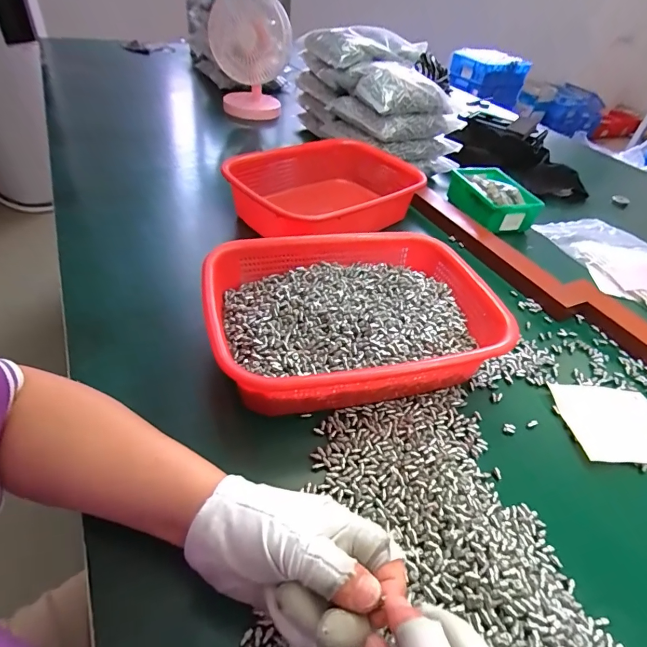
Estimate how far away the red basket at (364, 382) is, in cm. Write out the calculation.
Edge pixels: (209, 344), (515, 317)
Physical size ≈ 32.2 cm
Size in pixels = √((515 − 209)² + (344 − 317)²) = 307 px
Focal length ≈ 410 px
Depth = focal length × physical size ÷ size in pixels = 410 × 32.2 ÷ 307 = 43.0 cm
